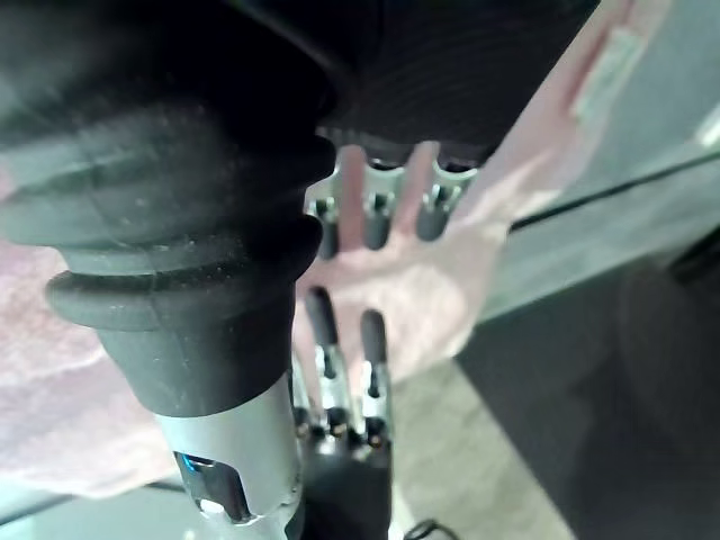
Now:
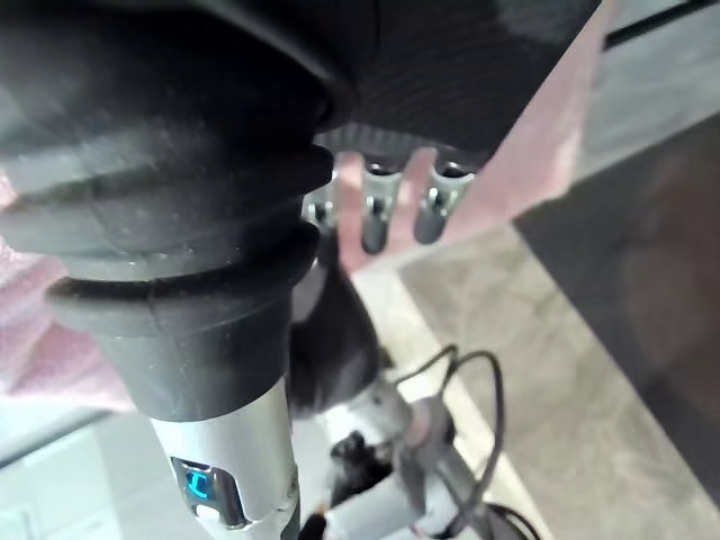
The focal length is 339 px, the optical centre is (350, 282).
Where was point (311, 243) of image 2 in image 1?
on the gripper
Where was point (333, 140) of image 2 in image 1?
on the gripper
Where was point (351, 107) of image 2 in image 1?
on the gripper
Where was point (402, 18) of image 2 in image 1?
on the gripper
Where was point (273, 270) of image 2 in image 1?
on the gripper
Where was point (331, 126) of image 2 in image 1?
on the gripper
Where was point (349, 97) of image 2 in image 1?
on the gripper
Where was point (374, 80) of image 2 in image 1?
on the gripper
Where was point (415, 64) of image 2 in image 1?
on the gripper
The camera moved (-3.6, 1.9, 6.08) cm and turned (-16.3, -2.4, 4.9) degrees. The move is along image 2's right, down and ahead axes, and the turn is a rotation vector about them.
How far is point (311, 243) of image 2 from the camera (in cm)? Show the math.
Same point in image 1: it moves with the camera, so can't triangulate
Estimated depth ≈ 7.0 cm
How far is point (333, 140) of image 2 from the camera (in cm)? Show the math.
Same point in image 1: it moves with the camera, so can't triangulate
Estimated depth ≈ 8.4 cm
